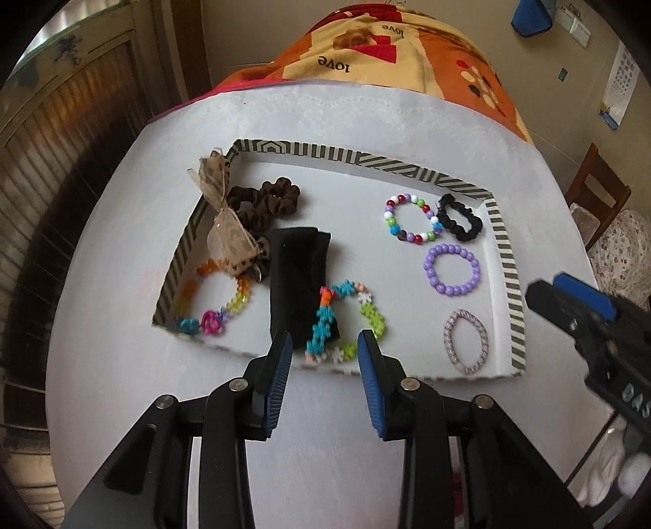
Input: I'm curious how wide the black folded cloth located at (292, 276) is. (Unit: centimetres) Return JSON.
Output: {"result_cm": 4.0}
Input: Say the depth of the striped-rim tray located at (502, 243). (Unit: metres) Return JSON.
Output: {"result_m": 0.236}
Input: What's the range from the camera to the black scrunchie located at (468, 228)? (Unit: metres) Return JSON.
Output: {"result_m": 0.270}
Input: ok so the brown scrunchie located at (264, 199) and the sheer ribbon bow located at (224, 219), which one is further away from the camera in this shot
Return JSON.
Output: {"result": "brown scrunchie"}
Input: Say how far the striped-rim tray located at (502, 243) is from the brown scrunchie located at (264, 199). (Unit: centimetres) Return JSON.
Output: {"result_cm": 26.8}
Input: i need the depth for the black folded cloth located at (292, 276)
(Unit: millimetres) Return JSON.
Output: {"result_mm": 188}
